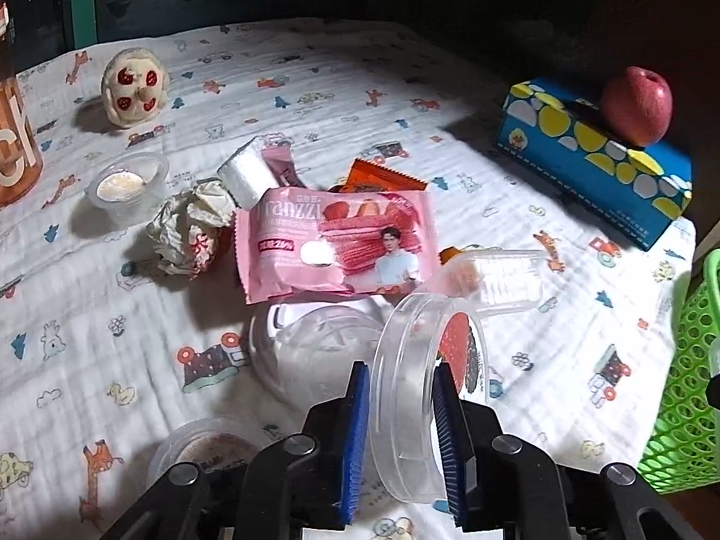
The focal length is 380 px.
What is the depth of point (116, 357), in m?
0.18
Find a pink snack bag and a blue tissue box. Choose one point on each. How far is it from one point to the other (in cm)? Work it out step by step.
Pink snack bag: at (300, 241), depth: about 21.7 cm
Blue tissue box: at (640, 188), depth: about 32.1 cm
Difference in the image plane: about 31.0 cm
Depth difference = 32.1 - 21.7 = 10.4 cm
Distance = sqrt(difference in the image plane^2 + depth difference^2) = sqrt(31.0^2 + 10.4^2) = 32.7 cm
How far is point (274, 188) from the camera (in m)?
0.22
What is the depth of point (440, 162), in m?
0.38
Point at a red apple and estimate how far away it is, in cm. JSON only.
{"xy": [637, 101], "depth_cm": 28.9}
